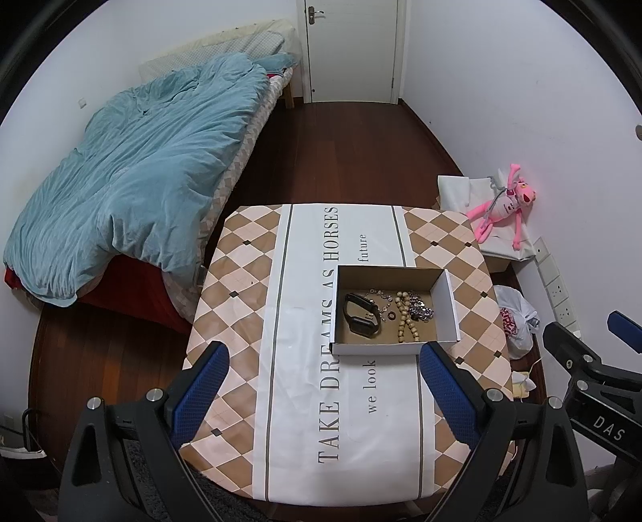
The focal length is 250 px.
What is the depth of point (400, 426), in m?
0.296
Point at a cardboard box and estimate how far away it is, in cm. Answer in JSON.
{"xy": [431, 283], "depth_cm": 38.8}
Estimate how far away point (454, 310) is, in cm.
31.7
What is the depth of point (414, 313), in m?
0.384
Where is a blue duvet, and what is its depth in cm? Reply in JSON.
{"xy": [135, 191], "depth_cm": 37.5}
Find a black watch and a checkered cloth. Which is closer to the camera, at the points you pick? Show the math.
Black watch: at (362, 327), depth ≈ 35.5 cm
Checkered cloth: at (230, 310), depth ≈ 40.4 cm
Comparison: 35.5 < 40.4
Answer: black watch
